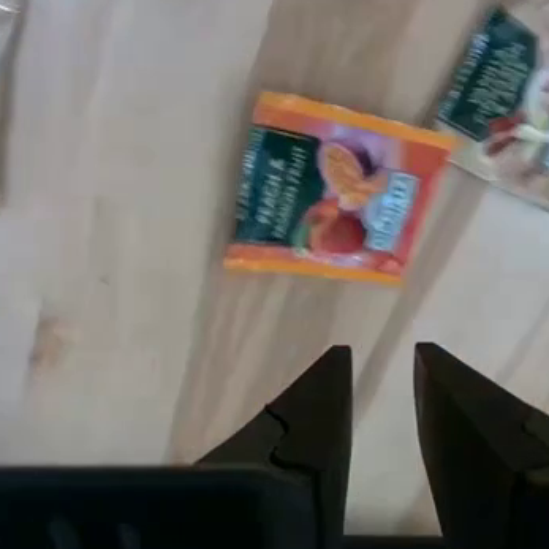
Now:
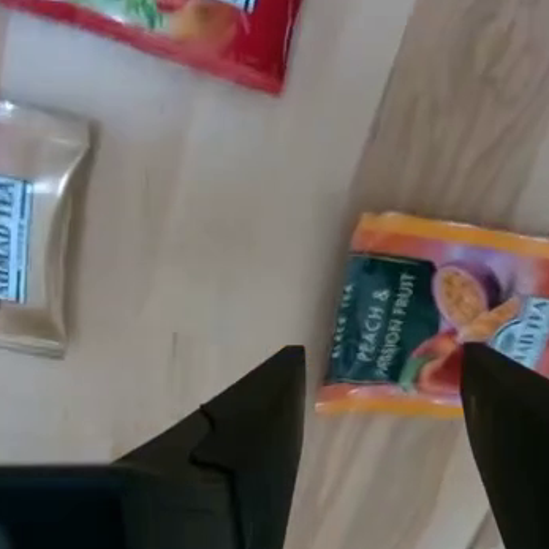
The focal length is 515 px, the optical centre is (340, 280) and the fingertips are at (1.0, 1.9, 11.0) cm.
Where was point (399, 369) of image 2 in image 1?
[293, 231]
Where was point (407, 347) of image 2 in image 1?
[298, 211]
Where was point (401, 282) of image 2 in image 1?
[292, 153]
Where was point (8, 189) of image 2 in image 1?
out of view
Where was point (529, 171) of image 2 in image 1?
[394, 68]
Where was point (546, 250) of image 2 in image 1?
[407, 134]
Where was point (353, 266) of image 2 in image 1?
[254, 137]
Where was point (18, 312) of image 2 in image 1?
out of view
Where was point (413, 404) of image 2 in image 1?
[307, 264]
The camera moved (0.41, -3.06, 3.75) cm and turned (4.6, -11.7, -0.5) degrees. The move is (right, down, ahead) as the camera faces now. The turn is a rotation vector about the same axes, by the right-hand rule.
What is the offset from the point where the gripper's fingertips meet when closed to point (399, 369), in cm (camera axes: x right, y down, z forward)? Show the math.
Match in image 1: (293, 231)
Lens distortion: small
With the camera's turn undone = (293, 231) rotated by (-4.6, 11.7, 0.5) degrees = (399, 273)
Parallax in y = 273 − 369 = -96 px
Pixels from centre = 273 − 280 = -7 px
Depth = (focal length × move down − pixels from centre × move ahead) ÷ parallax = (515 × (-3.06) − (-7) × 3.75) ÷ (-96) = (-1575.9 − (-26.25)) ÷ (-96) = -1549.65 ÷ (-96) = 16.1 cm
Right of the camera = (x − centre x) × depth ÷ focal length = (399 − 340) × 16.1 ÷ 515 = 1.8 cm
Down from the camera = (y − centre y) × depth ÷ focal length = (369 − 280) × 16.1 ÷ 515 = 2.8 cm
Offset = (right, down, depth) − fingertips = (1.8, 2.8, 16.1) − (1.0, 1.9, 11.0) = (0.8, 0.9, 5.1) cm
If I closed now, would that point be between the fingertips? no
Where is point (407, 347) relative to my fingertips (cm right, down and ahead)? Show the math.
Match in image 1: (298, 211)
Lens distortion: small
With the camera's turn undone = (298, 211) rotated by (-4.6, 11.7, 0.5) degrees = (404, 253)
Parallax in y = 253 − 347 = -94 px
Pixels from centre = 253 − 280 = -27 px
Depth = (focal length × move down − pixels from centre × move ahead) ÷ parallax = (515 × (-3.06) − (-27) × 3.75) ÷ (-94) = (-1575.9 − (-101.25)) ÷ (-94) = -1474.65 ÷ (-94) = 15.7 cm
Right of the camera = (x − centre x) × depth ÷ focal length = (407 − 340) × 15.7 ÷ 515 = 2.0 cm
Down from the camera = (y − centre y) × depth ÷ focal length = (347 − 280) × 15.7 ÷ 515 = 2.0 cm
Offset = (right, down, depth) − fingertips = (2.0, 2.0, 15.7) − (1.0, 1.9, 11.0) = (1.0, 0.1, 4.7) cm
If I closed now, would that point be between the fingertips? no
